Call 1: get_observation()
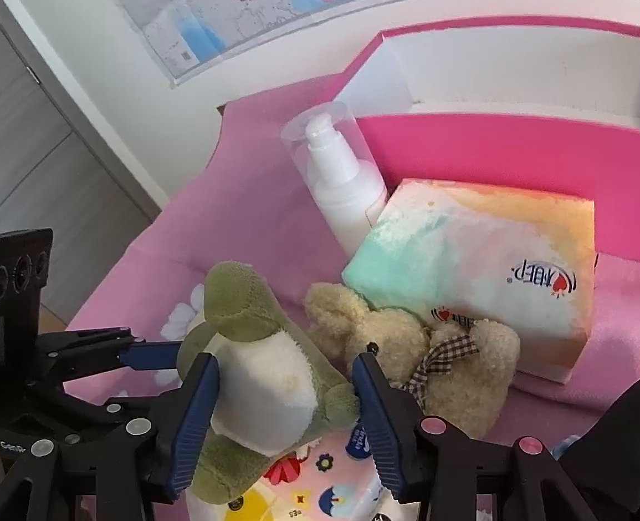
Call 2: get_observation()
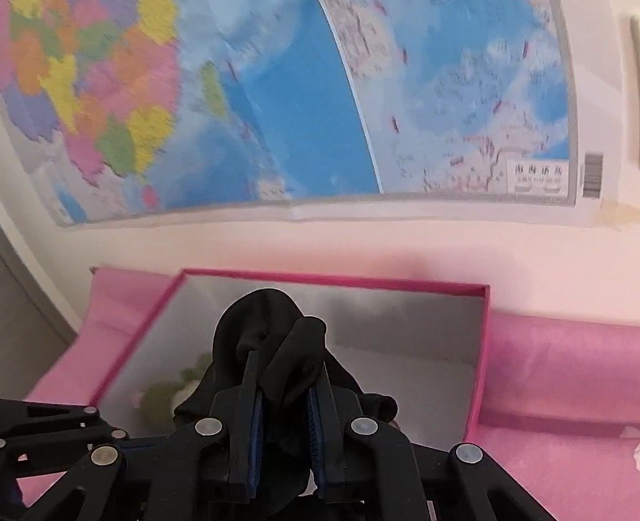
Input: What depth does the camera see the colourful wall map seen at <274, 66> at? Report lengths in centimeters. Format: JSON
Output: {"answer_cm": 19.7}
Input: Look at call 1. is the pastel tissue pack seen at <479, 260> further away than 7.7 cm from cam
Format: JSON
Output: {"answer": true}
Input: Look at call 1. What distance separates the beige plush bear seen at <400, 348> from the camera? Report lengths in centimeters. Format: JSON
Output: {"answer_cm": 14.5}
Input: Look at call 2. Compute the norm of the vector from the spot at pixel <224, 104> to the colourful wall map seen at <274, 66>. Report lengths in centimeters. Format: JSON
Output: {"answer_cm": 5.5}
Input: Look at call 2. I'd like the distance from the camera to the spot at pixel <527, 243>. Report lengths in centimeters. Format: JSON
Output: {"answer_cm": 19.6}
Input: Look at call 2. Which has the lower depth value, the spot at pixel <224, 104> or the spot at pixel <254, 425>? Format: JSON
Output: {"answer": "spot at pixel <254, 425>"}
